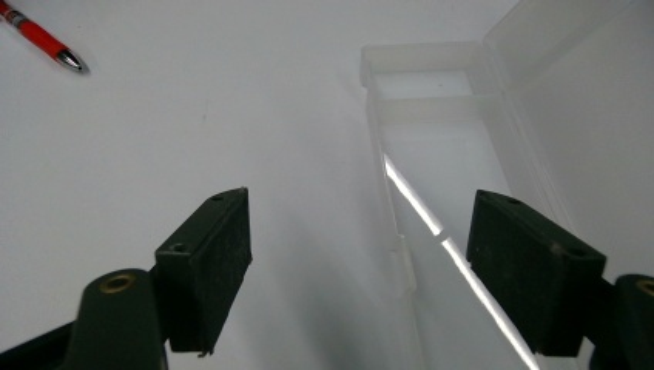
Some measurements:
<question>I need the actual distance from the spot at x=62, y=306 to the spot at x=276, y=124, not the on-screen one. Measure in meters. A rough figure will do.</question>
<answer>About 0.13 m.</answer>
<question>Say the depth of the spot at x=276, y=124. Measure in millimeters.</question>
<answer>About 191 mm.</answer>
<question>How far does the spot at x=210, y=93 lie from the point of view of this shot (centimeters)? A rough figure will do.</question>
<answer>About 20 cm.</answer>
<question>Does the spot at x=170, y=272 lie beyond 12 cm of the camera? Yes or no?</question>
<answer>No.</answer>
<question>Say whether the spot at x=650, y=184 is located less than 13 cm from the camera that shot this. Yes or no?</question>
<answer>No.</answer>
